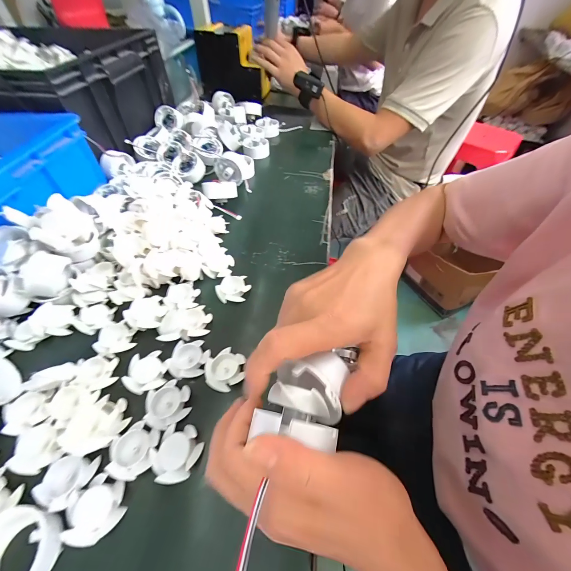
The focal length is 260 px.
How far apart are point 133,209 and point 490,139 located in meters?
1.60

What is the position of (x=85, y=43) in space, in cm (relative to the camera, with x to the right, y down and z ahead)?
(-43.7, -52.9, 56.1)

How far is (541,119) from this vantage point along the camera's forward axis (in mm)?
1781

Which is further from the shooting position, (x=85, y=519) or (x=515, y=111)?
(x=515, y=111)

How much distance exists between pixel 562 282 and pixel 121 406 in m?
0.39

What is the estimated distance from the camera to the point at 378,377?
0.16m

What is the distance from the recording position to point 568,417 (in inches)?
6.63

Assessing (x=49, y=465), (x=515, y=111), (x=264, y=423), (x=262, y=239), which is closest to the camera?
(x=264, y=423)

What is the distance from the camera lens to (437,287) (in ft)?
3.53

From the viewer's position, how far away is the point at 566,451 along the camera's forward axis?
16.1cm

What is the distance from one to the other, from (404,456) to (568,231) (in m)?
0.33

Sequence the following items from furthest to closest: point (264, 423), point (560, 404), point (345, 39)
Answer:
point (345, 39) > point (560, 404) > point (264, 423)

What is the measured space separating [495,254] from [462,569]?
0.34m

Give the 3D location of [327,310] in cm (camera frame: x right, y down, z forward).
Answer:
(2.8, 1.6, 16.7)

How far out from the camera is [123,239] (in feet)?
1.12

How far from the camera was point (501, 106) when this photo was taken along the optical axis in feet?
5.59

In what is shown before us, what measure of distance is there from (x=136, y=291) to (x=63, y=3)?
5.836 ft

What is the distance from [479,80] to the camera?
568 millimetres

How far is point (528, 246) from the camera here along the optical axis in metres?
0.22

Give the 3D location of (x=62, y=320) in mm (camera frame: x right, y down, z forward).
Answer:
(-254, 40, 292)

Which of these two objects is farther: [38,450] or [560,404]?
[38,450]

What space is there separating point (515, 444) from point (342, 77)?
1.50 metres

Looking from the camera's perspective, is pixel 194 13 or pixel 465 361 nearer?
pixel 465 361
